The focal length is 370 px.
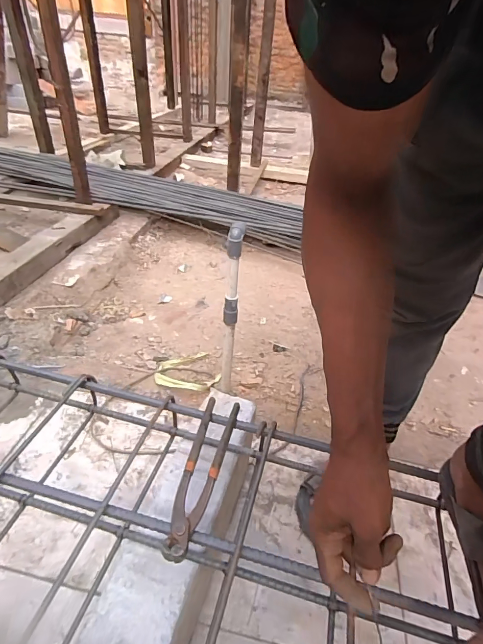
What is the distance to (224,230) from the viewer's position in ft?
5.383

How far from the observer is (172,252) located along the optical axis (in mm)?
1622

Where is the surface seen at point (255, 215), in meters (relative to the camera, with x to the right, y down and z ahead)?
(0.065, -0.493, 1.688)

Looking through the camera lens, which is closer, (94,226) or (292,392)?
(292,392)

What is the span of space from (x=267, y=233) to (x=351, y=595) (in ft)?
4.648

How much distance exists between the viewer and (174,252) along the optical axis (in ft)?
5.320

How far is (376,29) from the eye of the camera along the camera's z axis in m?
0.165

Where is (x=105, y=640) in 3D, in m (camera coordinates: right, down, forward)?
(-0.150, 0.351, 0.404)

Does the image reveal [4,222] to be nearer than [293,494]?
No

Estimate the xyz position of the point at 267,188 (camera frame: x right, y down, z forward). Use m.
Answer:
(0.156, -0.810, 2.213)

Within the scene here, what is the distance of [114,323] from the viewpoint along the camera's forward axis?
1.244 meters

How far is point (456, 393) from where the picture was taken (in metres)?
1.063

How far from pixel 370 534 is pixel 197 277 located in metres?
1.267

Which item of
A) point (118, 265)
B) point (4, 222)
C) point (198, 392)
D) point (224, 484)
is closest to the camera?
point (224, 484)

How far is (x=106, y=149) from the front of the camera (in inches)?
99.93

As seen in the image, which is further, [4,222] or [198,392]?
[4,222]

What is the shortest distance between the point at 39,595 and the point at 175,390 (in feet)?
1.550

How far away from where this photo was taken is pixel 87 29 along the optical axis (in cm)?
218.5

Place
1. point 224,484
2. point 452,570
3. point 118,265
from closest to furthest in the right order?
point 224,484, point 452,570, point 118,265

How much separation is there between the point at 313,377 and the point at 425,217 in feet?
2.222

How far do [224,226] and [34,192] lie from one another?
929 millimetres

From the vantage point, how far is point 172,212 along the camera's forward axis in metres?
1.631

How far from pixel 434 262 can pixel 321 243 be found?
281mm
